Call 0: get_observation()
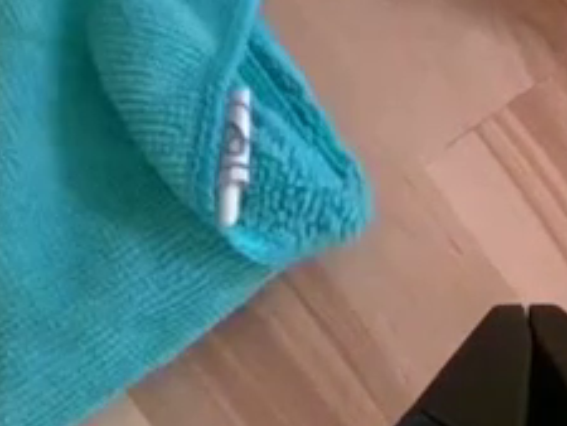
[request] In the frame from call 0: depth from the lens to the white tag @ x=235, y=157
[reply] 7.0 inches
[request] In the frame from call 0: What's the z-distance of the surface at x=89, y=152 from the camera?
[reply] 7.7 inches
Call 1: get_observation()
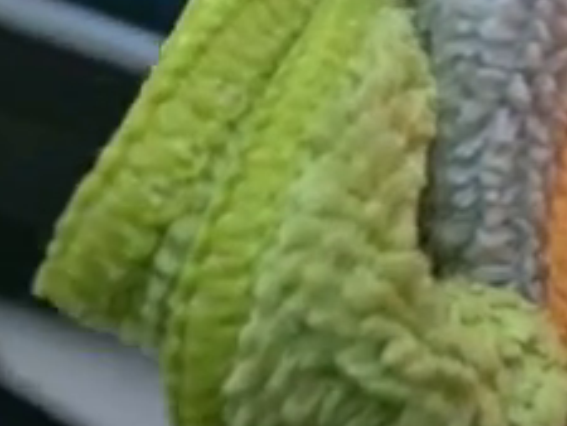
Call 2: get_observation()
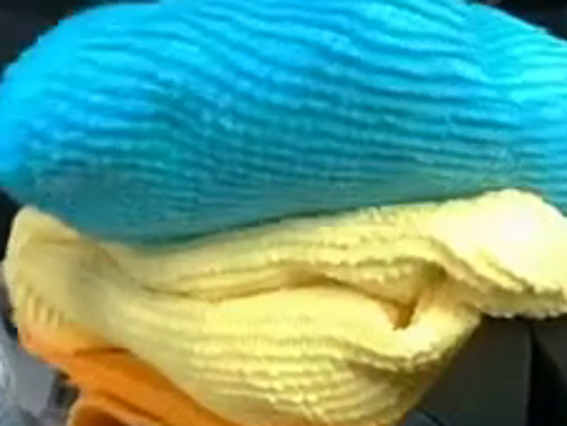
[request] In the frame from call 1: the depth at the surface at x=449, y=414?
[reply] 2.5 inches
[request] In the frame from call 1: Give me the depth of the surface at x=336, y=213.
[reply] 2.6 inches
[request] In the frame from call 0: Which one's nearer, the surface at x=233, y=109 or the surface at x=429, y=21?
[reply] the surface at x=233, y=109
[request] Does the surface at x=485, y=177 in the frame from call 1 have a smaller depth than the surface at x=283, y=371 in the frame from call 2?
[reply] yes
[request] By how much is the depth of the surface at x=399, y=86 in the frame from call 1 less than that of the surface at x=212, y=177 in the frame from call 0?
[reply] 4.2 inches
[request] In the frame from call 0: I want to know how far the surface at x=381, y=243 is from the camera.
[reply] 8.0 inches
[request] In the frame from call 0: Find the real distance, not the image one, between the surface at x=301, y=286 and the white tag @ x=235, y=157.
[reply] 1.6 inches
